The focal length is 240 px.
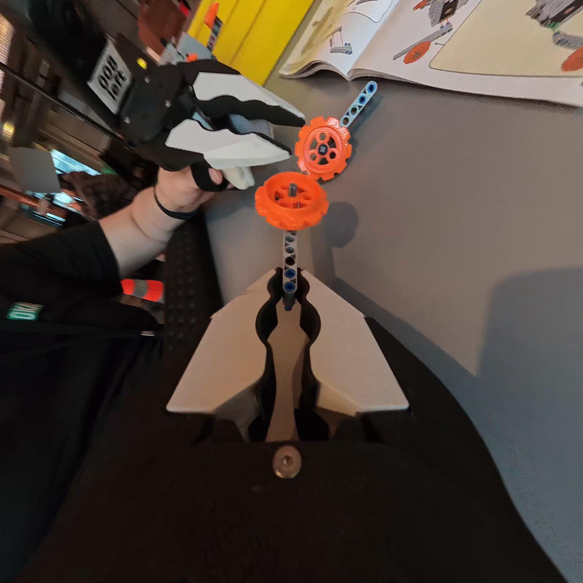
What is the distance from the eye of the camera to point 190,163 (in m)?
0.192

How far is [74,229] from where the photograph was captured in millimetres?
412

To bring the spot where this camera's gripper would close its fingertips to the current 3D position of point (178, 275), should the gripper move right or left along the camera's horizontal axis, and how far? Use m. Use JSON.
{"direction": "left", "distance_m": 0.146}

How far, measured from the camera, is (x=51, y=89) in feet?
15.660

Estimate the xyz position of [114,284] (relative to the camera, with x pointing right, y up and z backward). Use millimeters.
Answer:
(-327, 12, -453)

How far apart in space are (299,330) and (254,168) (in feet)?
0.759

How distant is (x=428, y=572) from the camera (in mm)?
38

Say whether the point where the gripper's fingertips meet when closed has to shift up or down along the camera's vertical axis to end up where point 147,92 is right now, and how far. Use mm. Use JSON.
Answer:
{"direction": "up", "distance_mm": 156}

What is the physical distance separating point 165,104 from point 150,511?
10.26 inches

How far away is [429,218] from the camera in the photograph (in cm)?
12.5

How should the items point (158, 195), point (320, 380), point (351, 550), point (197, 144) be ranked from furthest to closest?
point (158, 195) → point (197, 144) → point (320, 380) → point (351, 550)

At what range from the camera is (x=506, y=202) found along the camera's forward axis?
0.103 meters

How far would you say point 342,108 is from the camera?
20.8 cm

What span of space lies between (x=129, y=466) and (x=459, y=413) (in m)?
0.079

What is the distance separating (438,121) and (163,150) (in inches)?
7.71

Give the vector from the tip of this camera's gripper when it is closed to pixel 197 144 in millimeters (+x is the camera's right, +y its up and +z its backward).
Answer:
(-70, 99, -34)

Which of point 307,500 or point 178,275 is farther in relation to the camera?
point 178,275

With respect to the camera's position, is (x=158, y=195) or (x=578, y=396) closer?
(x=578, y=396)

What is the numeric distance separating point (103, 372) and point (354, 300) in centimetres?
31.6

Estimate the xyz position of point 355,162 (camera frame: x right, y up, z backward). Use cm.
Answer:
(4.6, 9.3, -17.7)

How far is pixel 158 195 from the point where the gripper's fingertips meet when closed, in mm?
258

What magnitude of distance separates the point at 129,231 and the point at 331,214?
1.334 feet

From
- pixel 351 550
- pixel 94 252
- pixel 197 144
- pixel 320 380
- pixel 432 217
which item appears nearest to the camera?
pixel 351 550

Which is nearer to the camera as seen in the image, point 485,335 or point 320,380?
point 320,380

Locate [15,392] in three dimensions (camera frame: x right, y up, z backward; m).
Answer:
(-0.285, -0.105, -0.253)

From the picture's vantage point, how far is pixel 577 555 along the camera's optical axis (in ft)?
0.214

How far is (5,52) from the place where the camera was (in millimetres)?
3984
